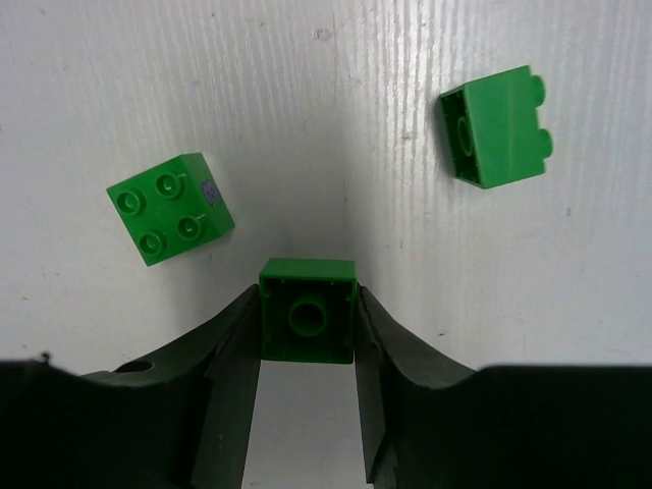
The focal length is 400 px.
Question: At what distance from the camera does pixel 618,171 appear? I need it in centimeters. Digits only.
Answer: 14.6

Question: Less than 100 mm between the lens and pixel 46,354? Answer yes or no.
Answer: No.

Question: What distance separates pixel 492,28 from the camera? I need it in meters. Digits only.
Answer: 0.135

